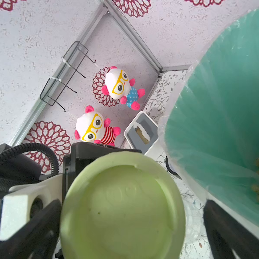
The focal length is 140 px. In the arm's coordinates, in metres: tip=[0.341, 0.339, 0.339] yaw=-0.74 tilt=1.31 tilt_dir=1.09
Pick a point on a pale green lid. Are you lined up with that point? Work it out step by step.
Pale green lid: at (123, 206)
Going straight down, the gripper lands at: (134, 209)
Offset right in the image ≈ 0.002 m
Offset up in the image ≈ -0.001 m
Image right, in the arm's axes = (cos(yaw), sin(yaw)) = (cos(-0.74), sin(-0.74)) = (0.738, -0.674)
Image up, in the arm's axes = (-sin(yaw), cos(yaw)) = (0.674, 0.738)
Move = offset right · image right + offset up · image up = 0.002 · (0.738, -0.674) + (-0.001) · (0.674, 0.738) = (0.001, -0.002) m
Goal = tip + move = (0.341, 0.339) + (0.001, -0.002) = (0.342, 0.337) m
Distance to move = √(0.001² + (-0.002)²) = 0.002 m
Lined up (within 0.02 m)? 0.002 < 0.02, so yes
